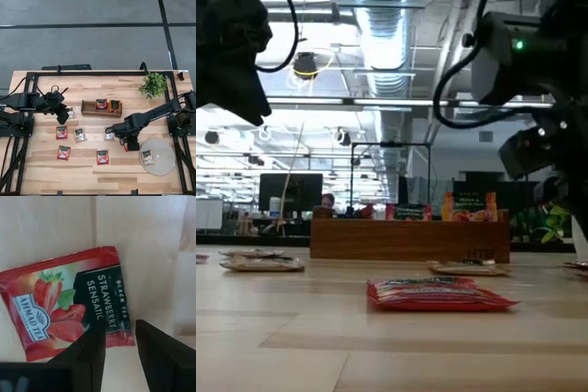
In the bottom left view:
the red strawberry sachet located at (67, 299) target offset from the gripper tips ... Left by 3.3 cm, then up by 1.6 cm, then forward by 0.3 cm.
